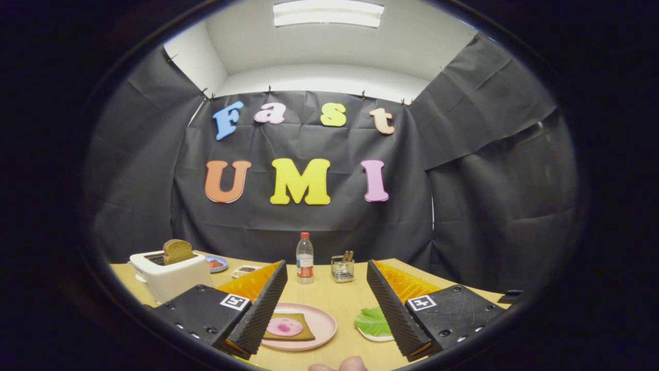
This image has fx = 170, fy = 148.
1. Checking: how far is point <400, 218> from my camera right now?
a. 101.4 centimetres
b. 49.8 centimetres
a.
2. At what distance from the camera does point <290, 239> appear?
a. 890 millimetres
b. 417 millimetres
a.
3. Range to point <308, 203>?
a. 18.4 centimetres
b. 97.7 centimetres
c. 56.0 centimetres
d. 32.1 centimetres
b.
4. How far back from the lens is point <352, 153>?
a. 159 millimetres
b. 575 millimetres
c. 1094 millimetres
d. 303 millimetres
c.
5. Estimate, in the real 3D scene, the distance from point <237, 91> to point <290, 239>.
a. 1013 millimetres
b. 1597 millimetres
b.
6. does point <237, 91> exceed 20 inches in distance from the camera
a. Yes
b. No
a.
